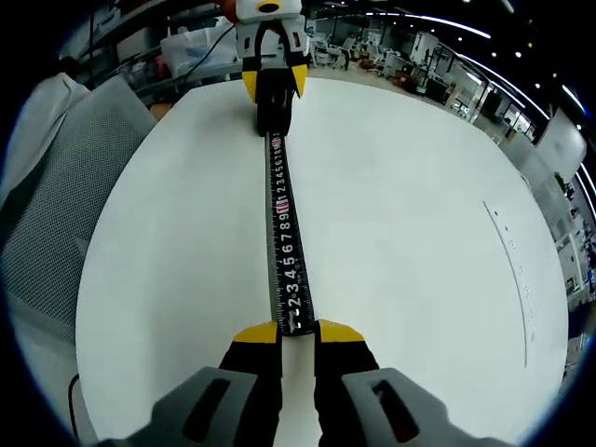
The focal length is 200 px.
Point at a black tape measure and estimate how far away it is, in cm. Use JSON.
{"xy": [286, 255], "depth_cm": 14.1}
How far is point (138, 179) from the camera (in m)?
0.187
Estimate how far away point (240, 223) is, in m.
0.166
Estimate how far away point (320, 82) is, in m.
0.401
